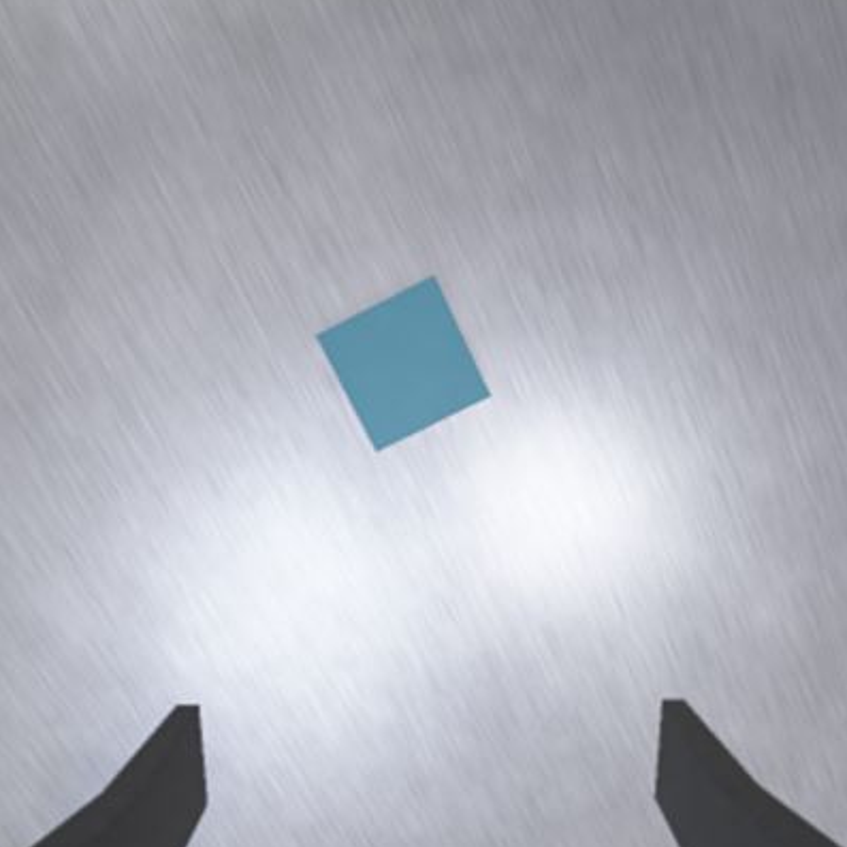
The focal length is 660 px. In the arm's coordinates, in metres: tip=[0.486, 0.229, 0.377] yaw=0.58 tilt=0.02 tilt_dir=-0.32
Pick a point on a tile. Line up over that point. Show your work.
Tile: pixel (404, 363)
Going straight down, the gripper lands at: (425, 456)
Gap right in the image ~ -0.012 m
Gap up in the image ~ 0.056 m
Image right, in the arm's axes = (cos(yaw), sin(yaw)) = (cos(0.58), sin(0.58)) = (0.836, 0.548)
Image up, in the arm's axes = (-sin(yaw), cos(yaw)) = (-0.548, 0.836)
Move = gap right * image right + gap up * image up = -0.012 * (0.836, 0.548) + 0.056 * (-0.548, 0.836) = (-0.041, 0.040) m
New position = tip + move = (0.486, 0.229) + (-0.041, 0.040) = (0.445, 0.269) m
Distance to move = sqrt((-0.041)**2 + 0.040**2) = 0.057 m
Lined up already (within 0.02 m)? 0.057 >= 0.02, so no
